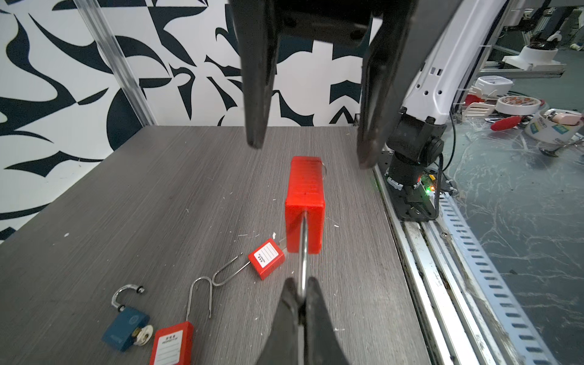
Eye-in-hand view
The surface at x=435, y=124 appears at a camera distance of 32.6 cm.
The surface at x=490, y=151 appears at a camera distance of 51.6 cm.
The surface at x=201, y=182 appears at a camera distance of 47.6 cm.
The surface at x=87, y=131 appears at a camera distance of 54.2 cm.
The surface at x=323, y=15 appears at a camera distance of 11.0 cm.
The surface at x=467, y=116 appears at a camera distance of 65.1 cm.
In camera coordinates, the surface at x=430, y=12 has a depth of 7.0 cm.
